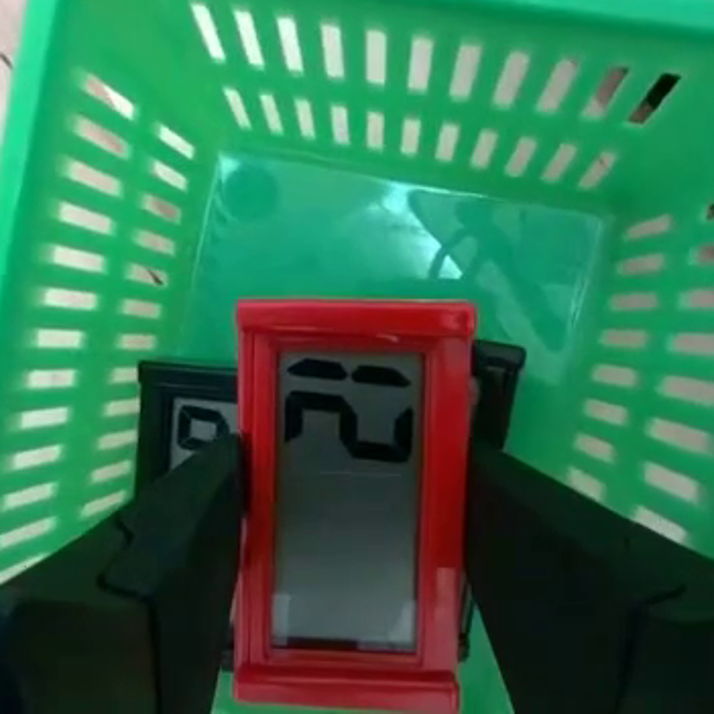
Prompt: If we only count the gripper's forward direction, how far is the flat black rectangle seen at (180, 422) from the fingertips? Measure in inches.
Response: 1.0 in

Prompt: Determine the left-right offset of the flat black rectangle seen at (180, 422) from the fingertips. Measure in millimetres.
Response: 32 mm to the left

